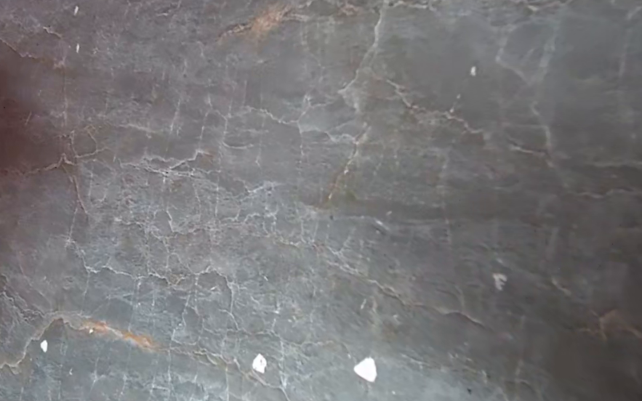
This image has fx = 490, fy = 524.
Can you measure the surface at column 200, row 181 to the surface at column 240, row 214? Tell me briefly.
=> 31 mm
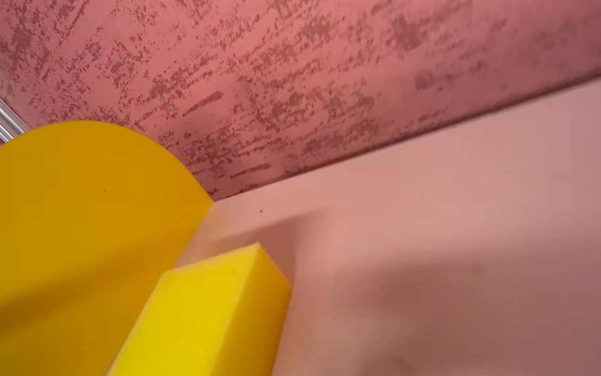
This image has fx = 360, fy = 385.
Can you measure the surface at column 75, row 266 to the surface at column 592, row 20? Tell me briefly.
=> 335 mm
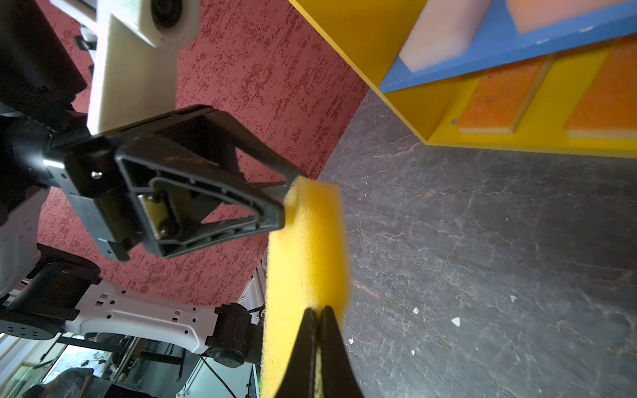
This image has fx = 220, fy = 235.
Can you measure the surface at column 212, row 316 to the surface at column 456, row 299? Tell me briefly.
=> 379 mm
